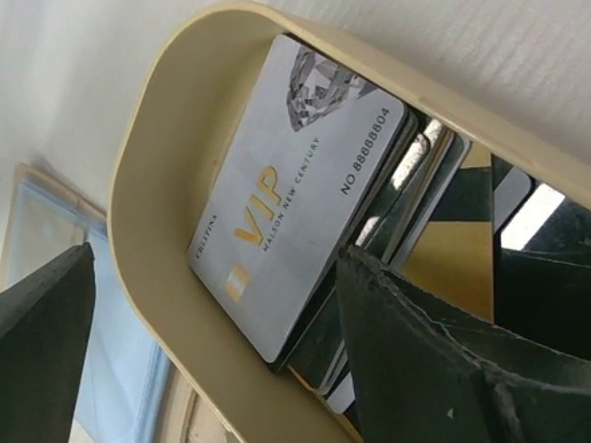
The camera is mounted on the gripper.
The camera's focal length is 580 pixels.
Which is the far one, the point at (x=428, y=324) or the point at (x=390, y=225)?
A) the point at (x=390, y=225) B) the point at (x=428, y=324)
A
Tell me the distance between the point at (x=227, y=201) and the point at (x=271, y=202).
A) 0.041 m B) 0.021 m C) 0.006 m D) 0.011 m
B
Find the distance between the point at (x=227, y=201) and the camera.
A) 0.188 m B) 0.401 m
A
